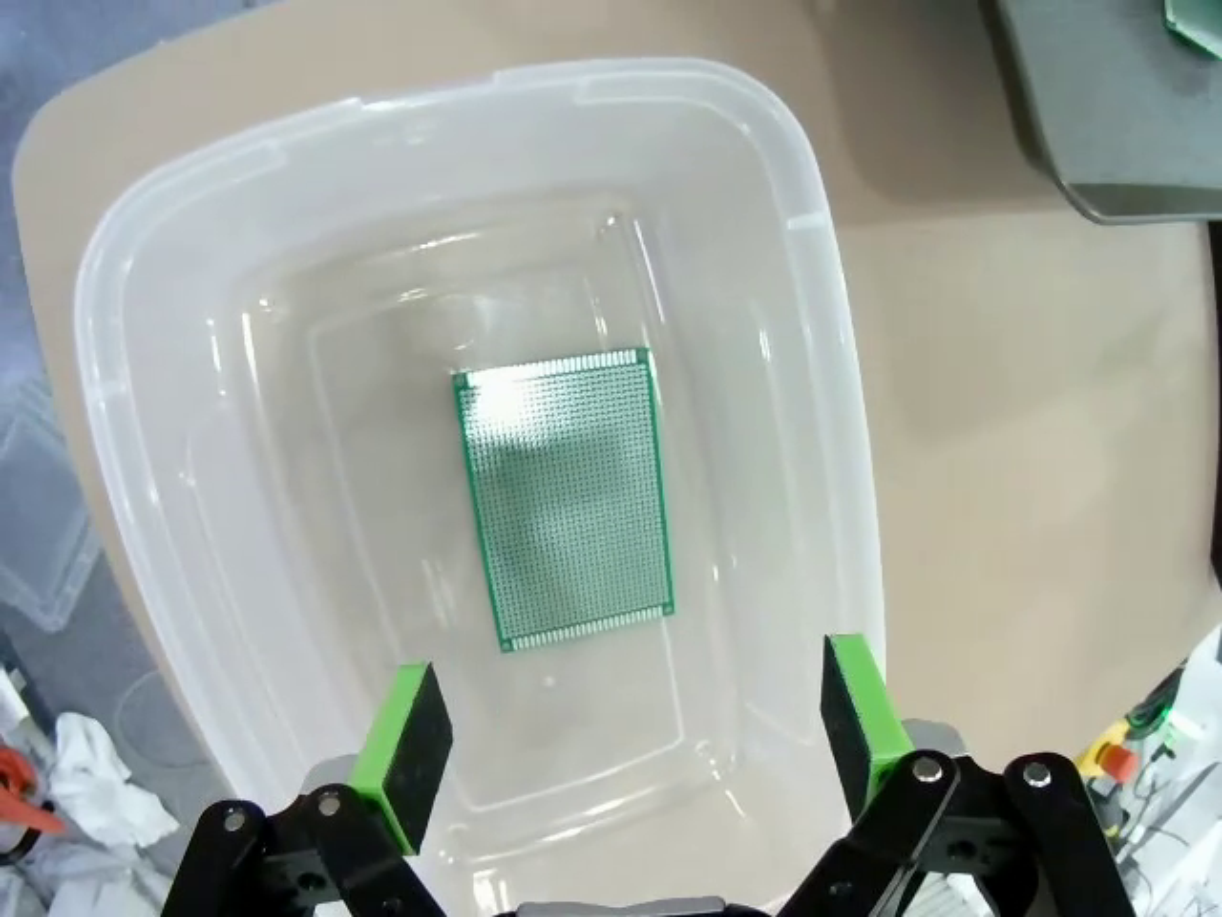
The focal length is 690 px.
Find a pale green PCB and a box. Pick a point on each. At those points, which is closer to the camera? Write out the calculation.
Pale green PCB: pixel (564, 497), depth ≈ 29.1 cm
Box: pixel (821, 251), depth ≈ 19.4 cm
Depths: 19.4 < 29.1
Answer: box
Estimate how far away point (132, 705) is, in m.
0.968
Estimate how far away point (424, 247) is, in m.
0.257
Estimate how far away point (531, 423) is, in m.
0.282
